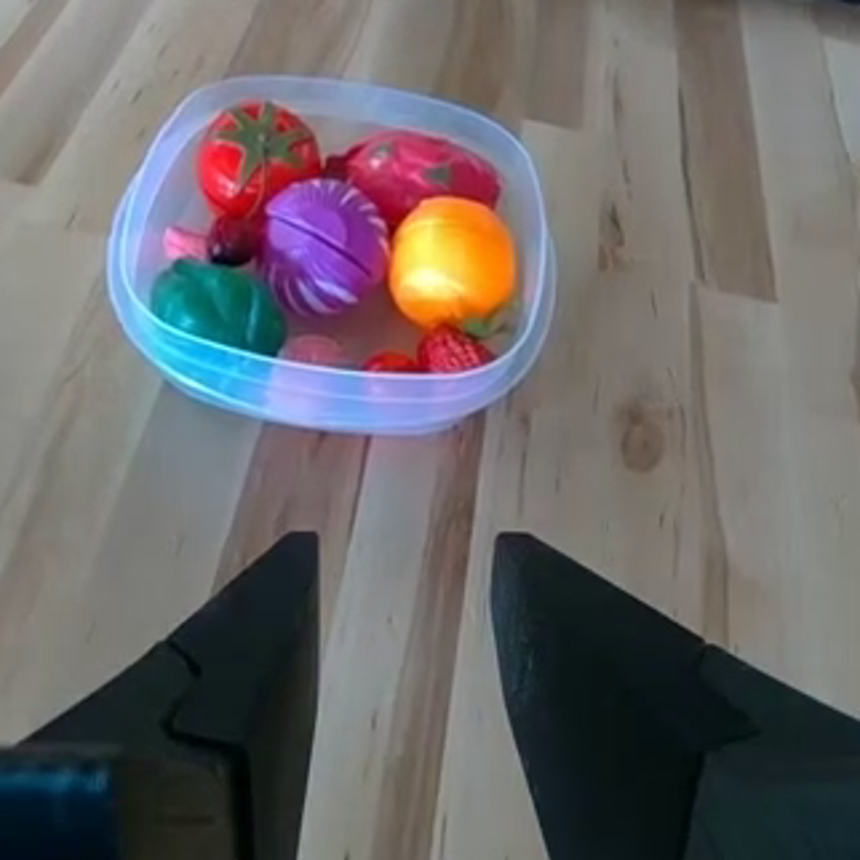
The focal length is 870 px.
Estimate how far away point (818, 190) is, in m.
0.452
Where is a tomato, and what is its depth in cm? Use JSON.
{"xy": [260, 148], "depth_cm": 35.3}
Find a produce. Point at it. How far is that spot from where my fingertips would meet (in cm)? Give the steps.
Where the fingertips would meet: pixel (423, 578), depth ≈ 11.0 cm
Produce: pixel (364, 247), depth ≈ 33.3 cm
Forward = object depth − fingertip depth = 33.3 − 11.0 = 22.3 cm
Right of the fingertips ≈ -0.2 cm
Down from the fingertips ≈ -8.8 cm
Total distance = √(forward² + right² + down²) = √(22.3² + (-0.2)² + (-8.8)²) = 24.0 cm
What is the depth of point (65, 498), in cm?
30.8
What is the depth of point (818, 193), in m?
0.451
